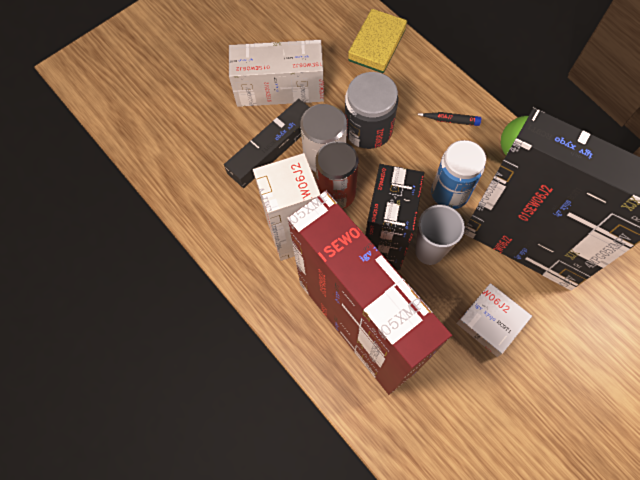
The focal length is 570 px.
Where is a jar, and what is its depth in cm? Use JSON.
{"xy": [370, 109], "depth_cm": 91.0}
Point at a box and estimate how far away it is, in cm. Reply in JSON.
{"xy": [267, 144], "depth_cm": 97.8}
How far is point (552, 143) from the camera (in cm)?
66.8
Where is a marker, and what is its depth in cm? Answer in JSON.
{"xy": [453, 118], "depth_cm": 101.4}
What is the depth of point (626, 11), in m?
1.770
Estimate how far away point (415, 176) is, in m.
0.798
